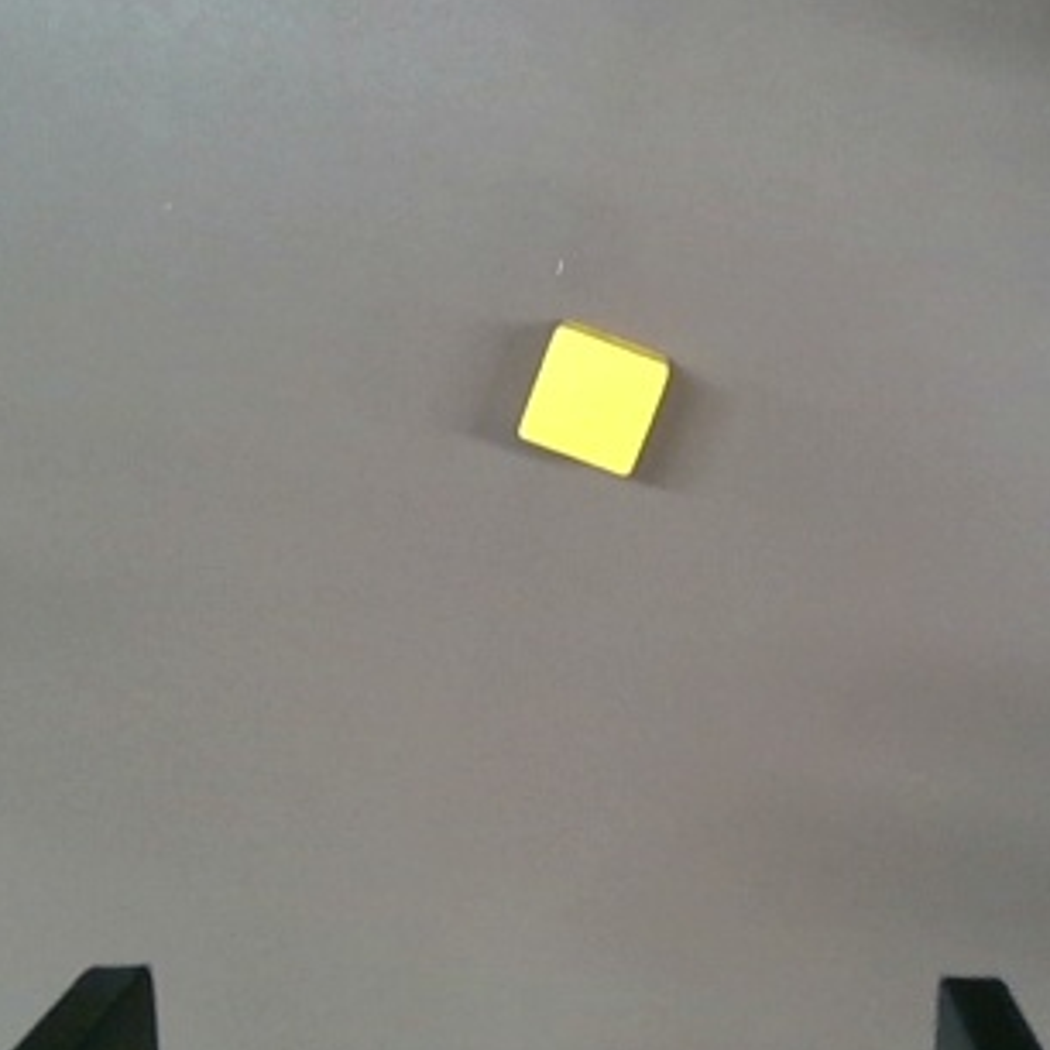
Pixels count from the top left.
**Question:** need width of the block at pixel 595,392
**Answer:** 4.9cm

